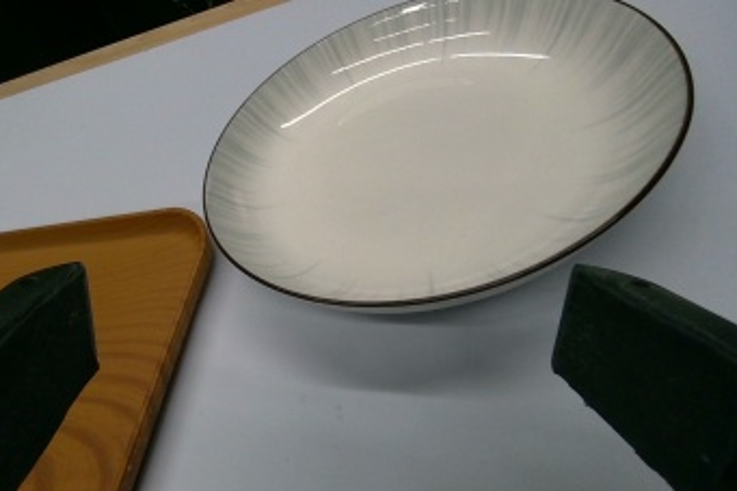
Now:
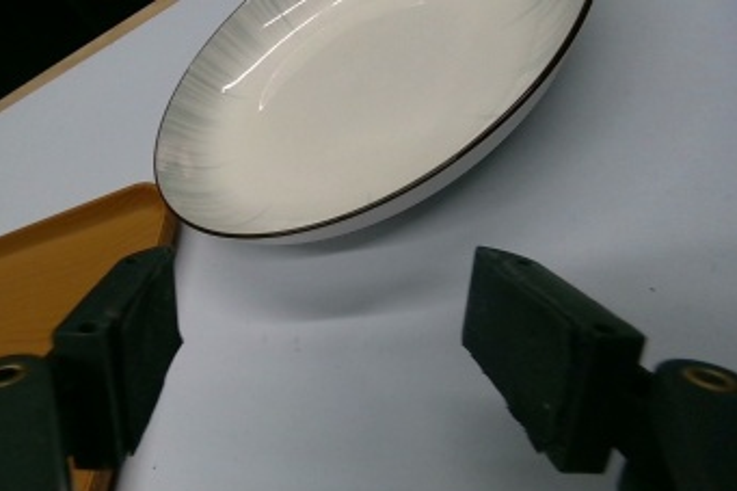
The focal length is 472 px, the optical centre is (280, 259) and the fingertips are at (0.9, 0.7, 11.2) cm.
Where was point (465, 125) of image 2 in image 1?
[535, 223]
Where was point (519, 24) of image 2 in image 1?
[596, 131]
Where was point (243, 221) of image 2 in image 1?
[290, 274]
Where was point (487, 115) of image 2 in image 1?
[559, 218]
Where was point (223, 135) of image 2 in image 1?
[272, 176]
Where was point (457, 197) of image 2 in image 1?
[521, 292]
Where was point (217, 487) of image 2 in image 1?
out of view
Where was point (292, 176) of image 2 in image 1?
[343, 235]
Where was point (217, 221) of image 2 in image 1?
[263, 268]
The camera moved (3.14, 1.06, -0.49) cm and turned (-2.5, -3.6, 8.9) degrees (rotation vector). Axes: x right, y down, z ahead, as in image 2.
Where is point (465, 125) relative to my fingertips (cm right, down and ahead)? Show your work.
In image 1: (535, 223)
Lens distortion: small
Without the rotation = (535, 223) rotated by (2.5, 3.6, -8.9) degrees = (566, 157)
Disparity in x = 566 - 465 = 101 px
Pixels from centre = 566 - 280 = 286 px
Depth = (focal length × move right - pixels from centre × move ahead) / disparity = (472 × 3.14 - 286 × (-0.49)) / 101 = (1482.08 - (-140.14)) / 101 = 1622.22 / 101 = 16.1 cm
Right of the camera = (x - centre x) × depth / focal length = (465 - 280) × 16.1 / 472 = 6.3 cm
Down from the camera = (y - centre y) × depth / focal length = (125 - 259) × 16.1 / 472 = -4.6 cm
Offset = (right, down, depth) - fingertips = (6.3, -4.6, 16.1) - (0.9, 0.7, 11.2) = (5.4, -5.3, 4.9) cm
Between the fingers? no
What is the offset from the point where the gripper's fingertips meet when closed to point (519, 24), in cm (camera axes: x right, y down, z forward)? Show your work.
In image 1: (596, 131)
Lens distortion: small
Without the rotation = (596, 131) rotated by (2.5, 3.6, -8.9) degrees = (619, 49)
Disparity in x = 619 - 519 = 100 px
Pixels from centre = 619 - 280 = 339 px
Depth = (focal length × move right - pixels from centre × move ahead) / disparity = (472 × 3.14 - 339 × (-0.49)) / 100 = (1482.08 - (-166.11)) / 100 = 1648.19 / 100 = 16.5 cm
Right of the camera ≈ 8.5 cm
Down from the camera ≈ -8.3 cm
Offset = (right, down, depth) - fingertips = (8.5, -8.3, 16.5) - (0.9, 0.7, 11.2) = (7.6, -9.0, 5.3) cm
Between the fingers? no
